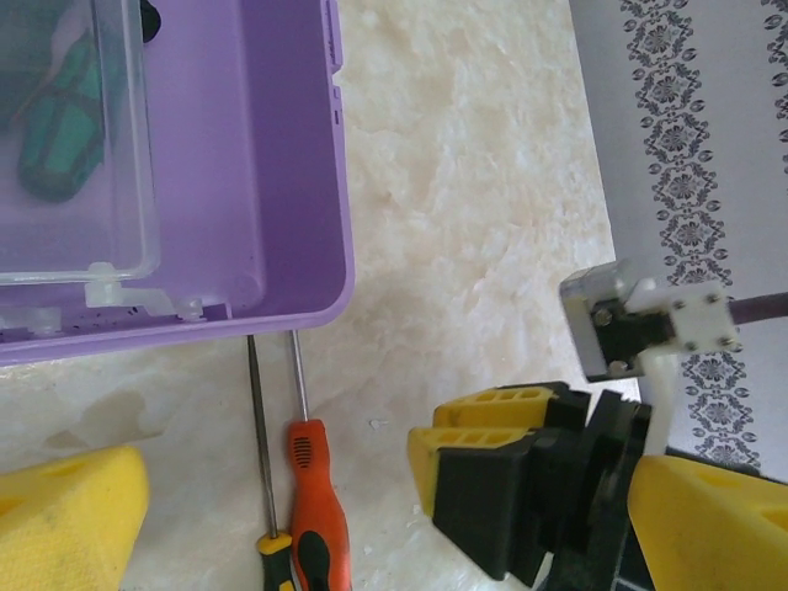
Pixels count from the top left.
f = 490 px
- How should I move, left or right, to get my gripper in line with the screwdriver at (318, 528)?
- left
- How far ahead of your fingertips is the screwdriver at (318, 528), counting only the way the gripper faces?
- 10.5 centimeters
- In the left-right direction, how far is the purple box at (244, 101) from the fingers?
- 8.1 centimeters to the left
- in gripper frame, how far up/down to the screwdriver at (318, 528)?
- 14.7 centimeters down
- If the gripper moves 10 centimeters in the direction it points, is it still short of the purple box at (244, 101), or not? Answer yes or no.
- yes
